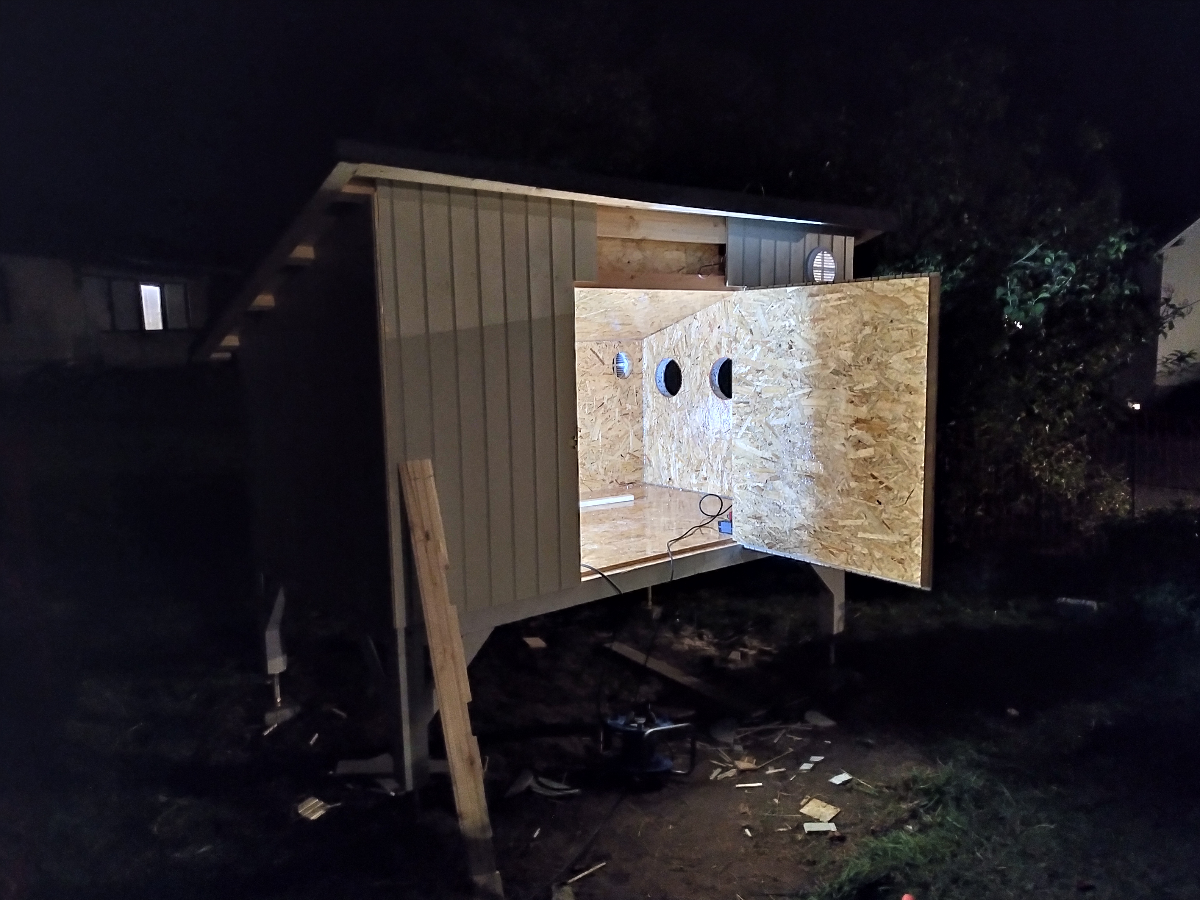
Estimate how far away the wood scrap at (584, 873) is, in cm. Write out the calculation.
Endpoints: (566, 883), (606, 862)
Physical size: about 13.9 cm
Size in pixels = sqrt((606 - 566)^2 + (883 - 862)^2) = 45 px
Focal length: about 830 px
Distance = focal length * physical size / size in pixels = 830 * 13.9 / 45 = 256.4 cm
